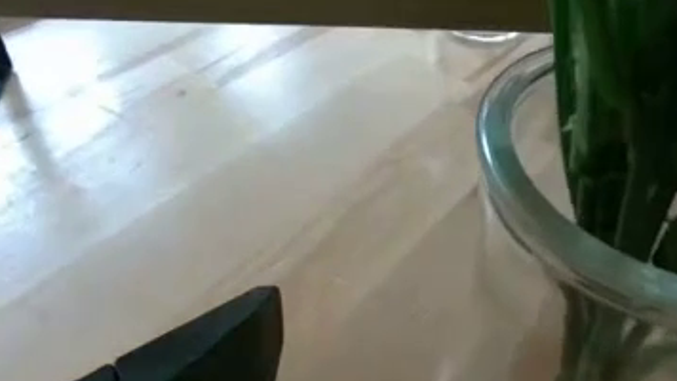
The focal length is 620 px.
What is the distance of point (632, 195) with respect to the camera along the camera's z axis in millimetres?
67

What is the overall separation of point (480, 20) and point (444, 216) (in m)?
0.168

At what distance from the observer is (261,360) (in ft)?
0.321

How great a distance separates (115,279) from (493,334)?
0.452 feet

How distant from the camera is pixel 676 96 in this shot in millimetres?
58

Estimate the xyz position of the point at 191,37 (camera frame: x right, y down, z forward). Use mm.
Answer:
(-78, -83, 356)

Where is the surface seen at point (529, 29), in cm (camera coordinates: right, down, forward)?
(3.1, -2.6, 9.6)

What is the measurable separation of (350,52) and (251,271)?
15.9cm

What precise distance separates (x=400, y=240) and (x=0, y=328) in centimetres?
14.1

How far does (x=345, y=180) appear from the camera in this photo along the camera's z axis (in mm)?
273

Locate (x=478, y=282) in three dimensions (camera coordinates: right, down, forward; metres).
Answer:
(0.054, 0.036, 0.231)

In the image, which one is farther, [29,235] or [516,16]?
[29,235]

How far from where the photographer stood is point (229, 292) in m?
0.230

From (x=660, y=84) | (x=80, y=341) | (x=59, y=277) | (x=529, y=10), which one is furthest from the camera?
(x=59, y=277)

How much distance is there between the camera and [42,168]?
27.8 cm

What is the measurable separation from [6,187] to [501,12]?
0.237 m

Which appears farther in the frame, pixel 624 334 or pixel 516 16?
pixel 516 16

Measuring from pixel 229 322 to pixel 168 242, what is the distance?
0.538 feet

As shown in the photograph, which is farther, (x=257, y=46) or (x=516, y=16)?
(x=257, y=46)

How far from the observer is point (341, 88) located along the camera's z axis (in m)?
0.322

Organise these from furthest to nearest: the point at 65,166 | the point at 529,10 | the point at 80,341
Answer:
the point at 65,166, the point at 80,341, the point at 529,10

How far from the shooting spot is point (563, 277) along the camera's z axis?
0.064 meters

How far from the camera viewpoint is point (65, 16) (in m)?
0.095
